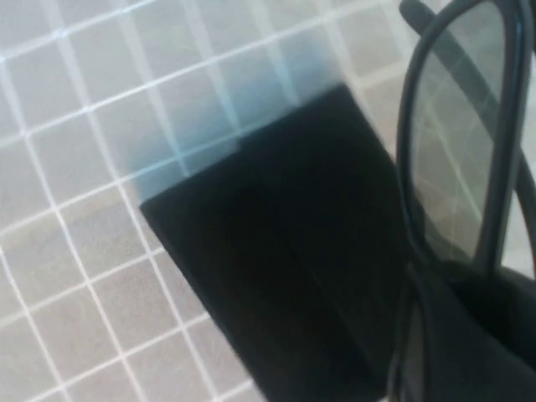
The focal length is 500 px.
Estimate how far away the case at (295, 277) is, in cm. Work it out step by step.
Actual span ≈ 13.2 cm
Opposite edges: (219, 328), (400, 207)
Span in pixels = √((400 - 219)² + (328 - 207)²) = 218 px
Depth = focal length × actual span / span in pixels = 500 × 13.2 / 218 = 30.3 cm
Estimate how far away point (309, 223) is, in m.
0.304
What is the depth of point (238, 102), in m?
0.319
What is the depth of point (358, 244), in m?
0.303
